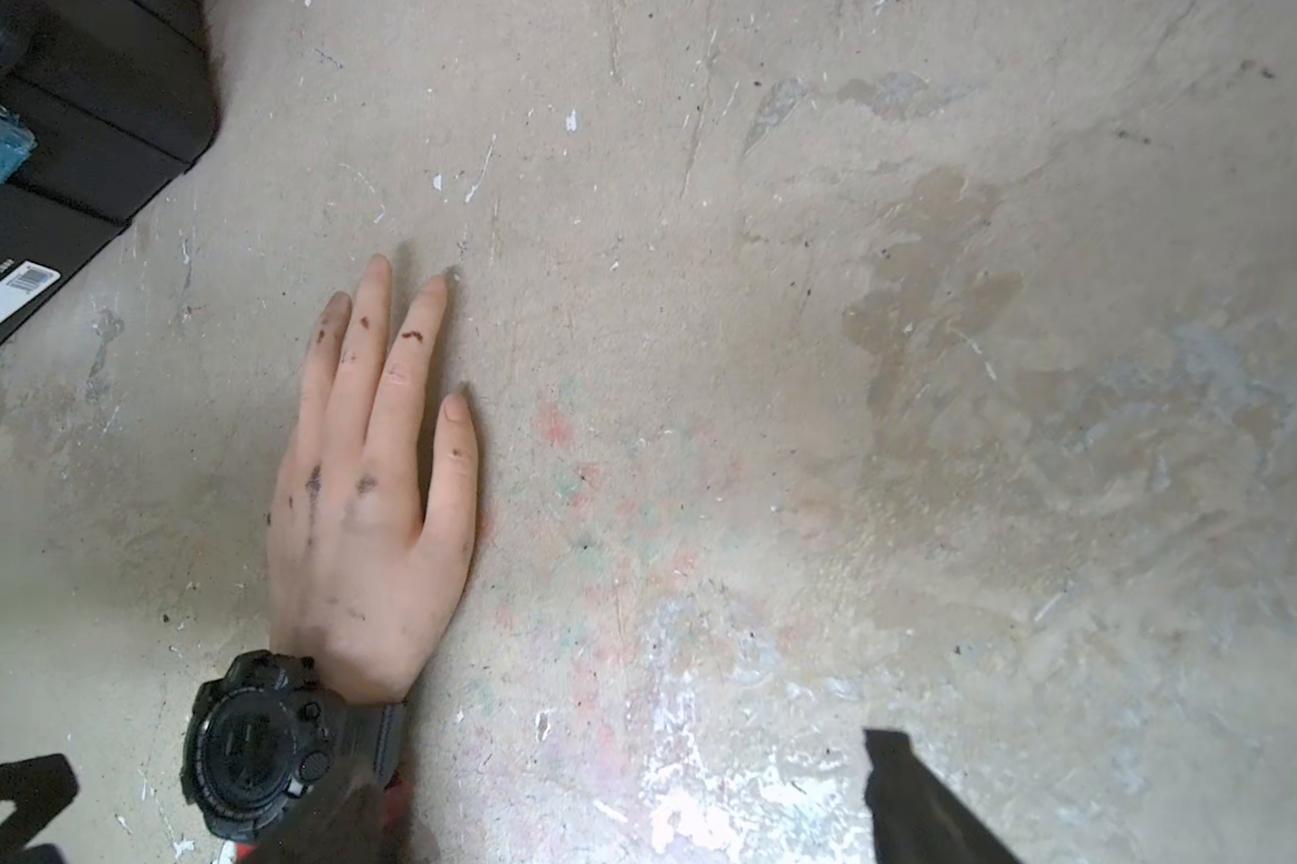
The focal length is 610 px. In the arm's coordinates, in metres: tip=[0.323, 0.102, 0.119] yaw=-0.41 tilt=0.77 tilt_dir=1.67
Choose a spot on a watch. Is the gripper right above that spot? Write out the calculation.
Watch: at (257, 749)
Going straight down, the gripper lands at: (774, 678)
Gap right in the image ≈ -0.159 m
Gap up in the image ≈ -0.025 m
Image right, in the arm's axes = (cos(yaw), sin(yaw)) = (cos(-0.41), sin(-0.41)) = (0.917, -0.399)
Image up, in the arm's axes = (-sin(yaw), cos(yaw)) = (0.399, 0.917)
Move = gap right × image right + gap up × image up = -0.159 × (0.917, -0.399) + (-0.025) × (0.399, 0.917) = (-0.156, 0.041) m
Target = tip + move = (0.323, 0.102) + (-0.156, 0.041) = (0.167, 0.143) m
Length of the move = √((-0.156)² + 0.041²) = 0.161 m
Lined up (within 0.02 m)? 0.161 ≥ 0.02, so no
